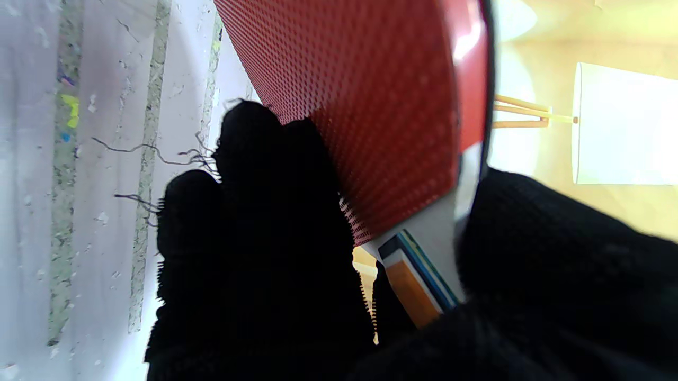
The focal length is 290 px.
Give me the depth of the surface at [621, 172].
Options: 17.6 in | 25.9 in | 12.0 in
17.6 in
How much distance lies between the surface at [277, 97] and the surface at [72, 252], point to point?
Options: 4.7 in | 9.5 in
4.7 in
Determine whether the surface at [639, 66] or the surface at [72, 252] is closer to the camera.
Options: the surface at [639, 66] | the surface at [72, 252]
the surface at [72, 252]
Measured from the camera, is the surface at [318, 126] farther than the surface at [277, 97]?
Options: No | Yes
No
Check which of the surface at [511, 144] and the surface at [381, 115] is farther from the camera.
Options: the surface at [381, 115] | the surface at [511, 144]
the surface at [511, 144]
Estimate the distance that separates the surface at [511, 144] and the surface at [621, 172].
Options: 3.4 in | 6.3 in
6.3 in
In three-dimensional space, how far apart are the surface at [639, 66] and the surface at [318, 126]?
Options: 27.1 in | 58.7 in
27.1 in
